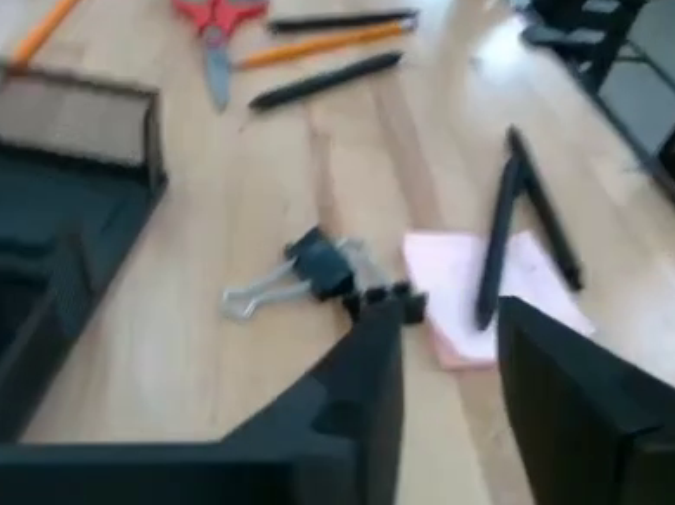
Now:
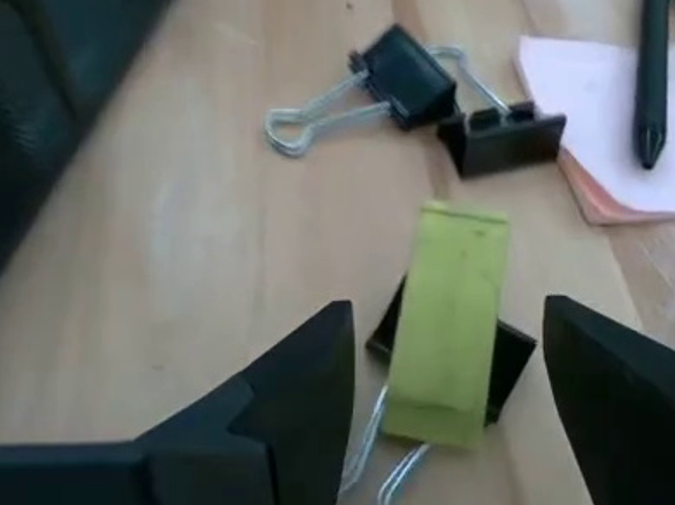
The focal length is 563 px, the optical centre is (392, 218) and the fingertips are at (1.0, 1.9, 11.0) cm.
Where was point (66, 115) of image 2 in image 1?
[87, 297]
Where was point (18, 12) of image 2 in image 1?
[68, 239]
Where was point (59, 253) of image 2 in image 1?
[77, 393]
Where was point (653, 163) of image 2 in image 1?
[486, 327]
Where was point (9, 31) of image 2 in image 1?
[63, 253]
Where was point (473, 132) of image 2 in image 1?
[365, 305]
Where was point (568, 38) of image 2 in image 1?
[440, 230]
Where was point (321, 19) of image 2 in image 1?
[264, 215]
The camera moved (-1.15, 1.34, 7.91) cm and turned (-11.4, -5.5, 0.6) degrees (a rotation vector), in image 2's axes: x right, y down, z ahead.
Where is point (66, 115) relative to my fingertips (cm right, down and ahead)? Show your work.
Same point in image 1: (87, 297)
Lens distortion: small
With the camera's turn undone = (87, 297) rotated by (11.4, 5.5, -0.6) degrees = (156, 186)
Shift in x = 156 - 66 = 90 px
Pixels from centre = 156 - 392 = -236 px
Depth = (focal length * move right - pixels from centre * move ahead) / shift = (563 * (-1.15) - (-236) * 7.91) / 90 = (-647.45 - (-1866.76)) / 90 = 1219.31 / 90 = 13.5 cm
Right of the camera = (x - centre x) * depth / focal length = (66 - 392) * 13.5 / 563 = -7.8 cm
Down from the camera = (y - centre y) * depth / focal length = (115 - 218) * 13.5 / 563 = -2.5 cm
Offset = (right, down, depth) - fingertips = (-7.8, -2.5, 13.5) - (1.0, 1.9, 11.0) = (-8.8, -4.4, 2.5) cm
Is that point where the fingertips would close? no
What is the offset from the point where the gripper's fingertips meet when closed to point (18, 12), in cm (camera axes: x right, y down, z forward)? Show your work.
Same point in image 1: (68, 239)
Lens distortion: small
With the camera's turn undone = (68, 239) rotated by (11.4, 5.5, -0.6) degrees = (133, 131)
Shift in y = 131 - 12 = 119 px
Pixels from centre = 131 - 218 = -87 px
Depth = (focal length * move down - pixels from centre * move ahead) / shift = (563 * 1.34 - (-87) * 7.91) / 119 = (754.42 - (-688.17)) / 119 = 1442.59 / 119 = 12.1 cm
Right of the camera ≈ -8.2 cm
Down from the camera ≈ -4.5 cm
Offset = (right, down, depth) - fingertips = (-8.2, -4.5, 12.1) - (1.0, 1.9, 11.0) = (-9.2, -6.4, 1.1) cm
Is that point where the fingertips would close? no
